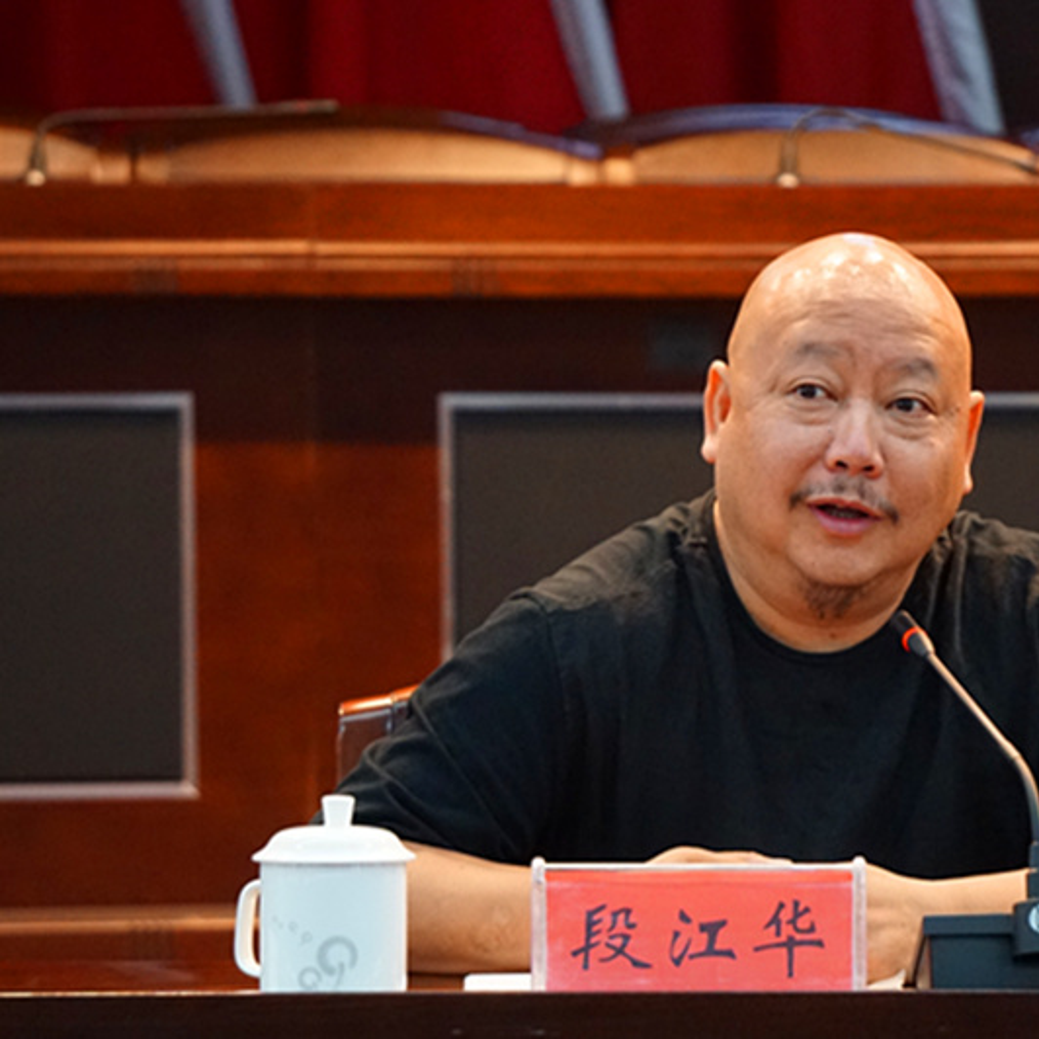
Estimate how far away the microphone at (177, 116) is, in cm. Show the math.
Edge pixels: (22, 176), (334, 99)
Real size across the view ≈ 35.6 cm
Size in pixels = √((334 - 22)² + (176 - 99)²) = 321 px
Focal length ≈ 8090 px
Depth = focal length · real size / size in pixels = 8090 · 35.6 / 321 = 897.2 cm
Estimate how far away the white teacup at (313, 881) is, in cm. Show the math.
Edge pixels: (326, 795), (325, 993)
Real size across the view ≈ 12.0 cm
Size in pixels = √((326 - 325)² + (993 - 795)²) = 198 px
Depth = focal length · real size / size in pixels = 8090 · 12.0 / 198 = 490.3 cm
